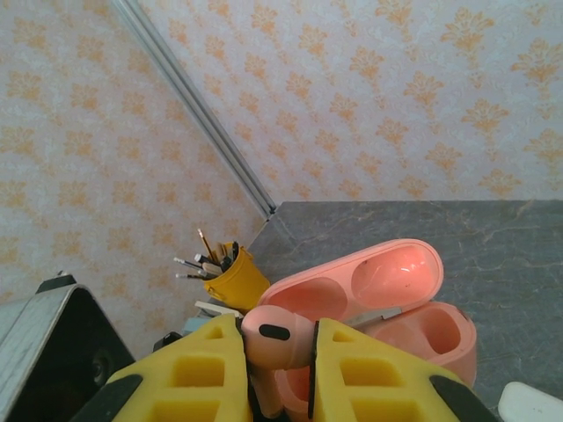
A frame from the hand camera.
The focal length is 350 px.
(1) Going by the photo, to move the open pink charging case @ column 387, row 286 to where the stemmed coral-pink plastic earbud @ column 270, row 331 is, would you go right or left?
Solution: Left.
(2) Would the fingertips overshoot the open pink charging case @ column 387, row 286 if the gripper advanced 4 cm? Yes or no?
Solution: Yes.
